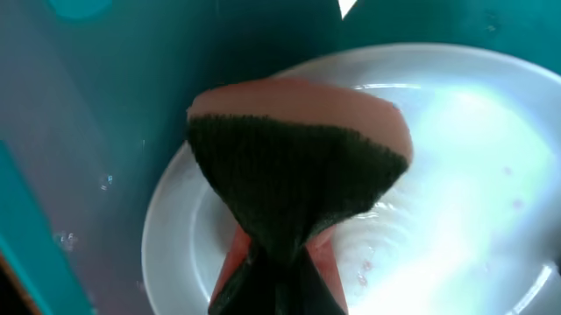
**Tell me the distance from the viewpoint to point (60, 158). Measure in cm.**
Maybe 12.2 cm.

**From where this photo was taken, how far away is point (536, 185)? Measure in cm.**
About 11.4 cm from the camera.

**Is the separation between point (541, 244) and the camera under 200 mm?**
Yes

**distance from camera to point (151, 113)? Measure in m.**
About 0.112 m from the camera.

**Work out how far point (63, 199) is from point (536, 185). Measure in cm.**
Just about 20.4 cm.

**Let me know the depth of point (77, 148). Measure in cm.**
Close to 12.0 cm.

